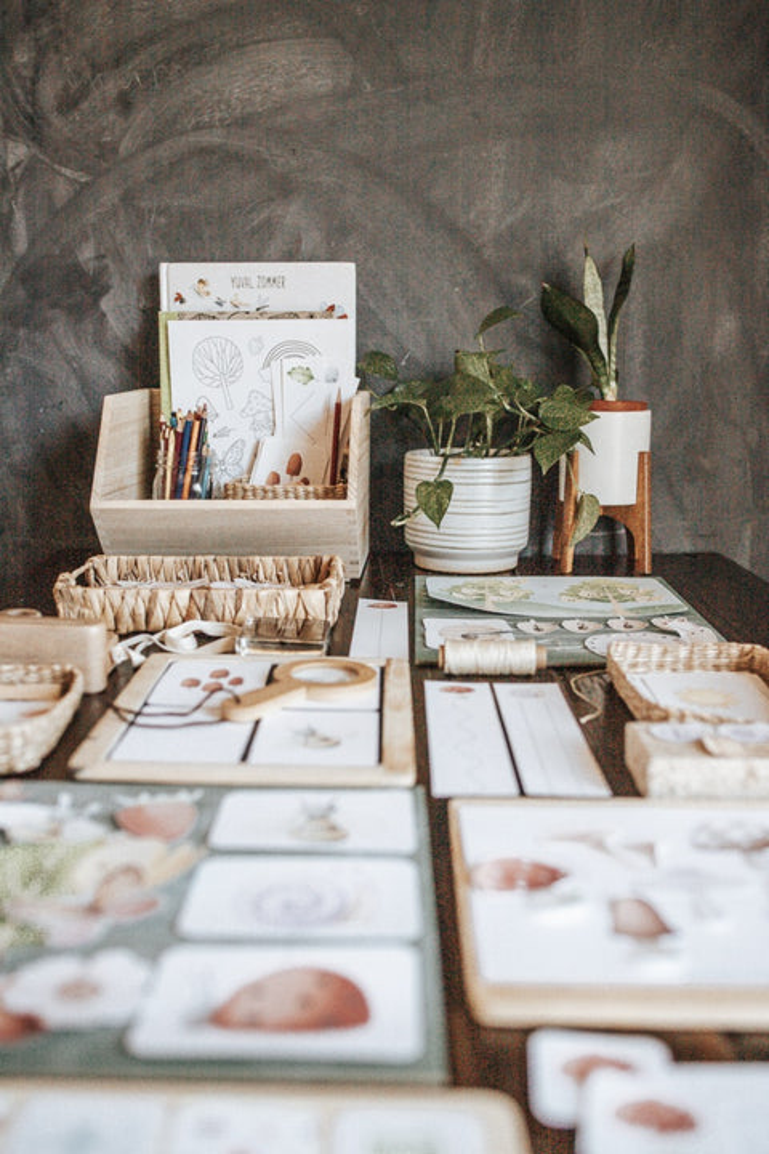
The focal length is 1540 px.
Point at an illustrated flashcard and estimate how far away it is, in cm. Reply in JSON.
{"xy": [284, 1004], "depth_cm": 88.2}
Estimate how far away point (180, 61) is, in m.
1.942
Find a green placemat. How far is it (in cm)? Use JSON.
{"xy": [551, 611], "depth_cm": 159.8}
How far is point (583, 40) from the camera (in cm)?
191.1
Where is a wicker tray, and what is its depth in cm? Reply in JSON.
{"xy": [197, 589], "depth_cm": 151.5}
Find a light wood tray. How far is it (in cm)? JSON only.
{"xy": [245, 773], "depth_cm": 112.9}
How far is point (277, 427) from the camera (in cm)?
192.7
